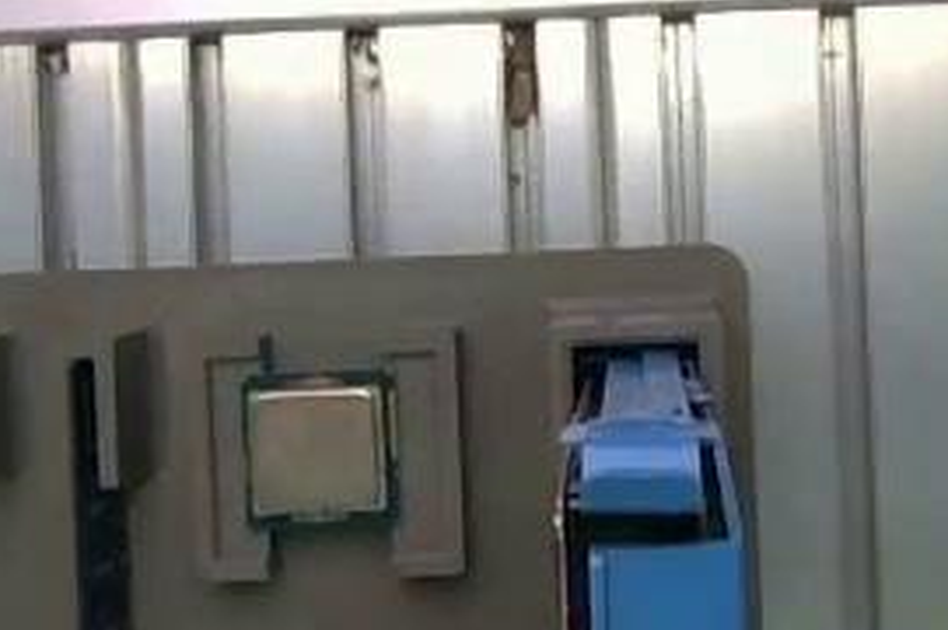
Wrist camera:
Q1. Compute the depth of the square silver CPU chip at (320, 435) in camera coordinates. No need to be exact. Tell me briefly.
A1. Estimated at 13 inches.

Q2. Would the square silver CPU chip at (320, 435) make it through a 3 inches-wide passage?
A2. yes

